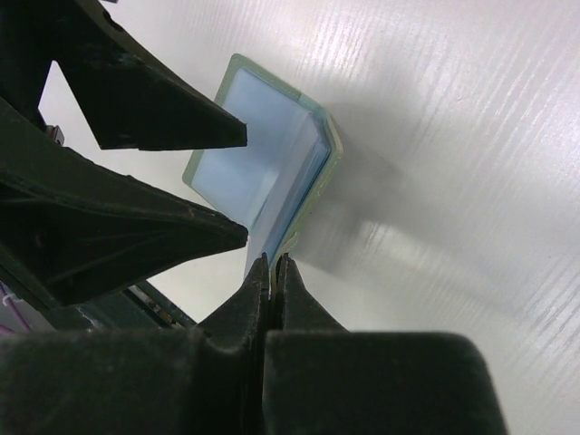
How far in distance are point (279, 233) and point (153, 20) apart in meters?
0.226

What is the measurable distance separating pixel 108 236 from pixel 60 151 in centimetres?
4.2

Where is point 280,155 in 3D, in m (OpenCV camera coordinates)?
(-0.008, -0.041, 0.226)

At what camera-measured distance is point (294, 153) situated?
21.9 cm

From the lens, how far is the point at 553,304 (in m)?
0.174

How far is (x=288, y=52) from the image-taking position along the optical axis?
223 mm

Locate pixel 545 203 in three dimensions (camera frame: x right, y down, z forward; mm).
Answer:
(121, -8, 169)

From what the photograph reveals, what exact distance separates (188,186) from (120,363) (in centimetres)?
25.3

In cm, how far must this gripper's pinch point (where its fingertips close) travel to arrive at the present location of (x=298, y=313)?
6.1

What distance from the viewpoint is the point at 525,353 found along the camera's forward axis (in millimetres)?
184

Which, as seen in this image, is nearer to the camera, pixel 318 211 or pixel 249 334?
pixel 249 334

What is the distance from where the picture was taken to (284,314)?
0.087 m

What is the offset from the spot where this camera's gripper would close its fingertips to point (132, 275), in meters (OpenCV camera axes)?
(-0.061, 0.004, 0.000)

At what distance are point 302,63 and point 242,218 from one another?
4.25 inches

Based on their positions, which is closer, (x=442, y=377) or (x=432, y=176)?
(x=442, y=377)

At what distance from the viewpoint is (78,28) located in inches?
5.41

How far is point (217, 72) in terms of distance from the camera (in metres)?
0.253

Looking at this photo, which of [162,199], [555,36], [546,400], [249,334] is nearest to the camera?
[249,334]

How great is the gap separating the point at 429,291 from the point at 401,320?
1.02 inches

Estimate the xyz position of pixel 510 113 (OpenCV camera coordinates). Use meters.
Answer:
(0.106, -0.051, 0.170)

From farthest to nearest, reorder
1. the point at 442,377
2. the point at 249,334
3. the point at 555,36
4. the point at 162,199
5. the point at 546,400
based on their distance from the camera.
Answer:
1. the point at 546,400
2. the point at 555,36
3. the point at 162,199
4. the point at 249,334
5. the point at 442,377

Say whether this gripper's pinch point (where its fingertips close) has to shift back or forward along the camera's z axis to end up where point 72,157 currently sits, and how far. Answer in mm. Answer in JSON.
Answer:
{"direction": "back", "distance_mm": 45}

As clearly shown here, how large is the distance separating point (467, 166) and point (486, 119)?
2.4cm

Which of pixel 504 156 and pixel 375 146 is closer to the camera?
pixel 504 156

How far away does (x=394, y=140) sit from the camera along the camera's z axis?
19.8 cm

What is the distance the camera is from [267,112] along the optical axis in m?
0.226

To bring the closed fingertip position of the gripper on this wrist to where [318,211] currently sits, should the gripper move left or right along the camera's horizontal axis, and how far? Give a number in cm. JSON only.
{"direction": "right", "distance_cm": 2.2}
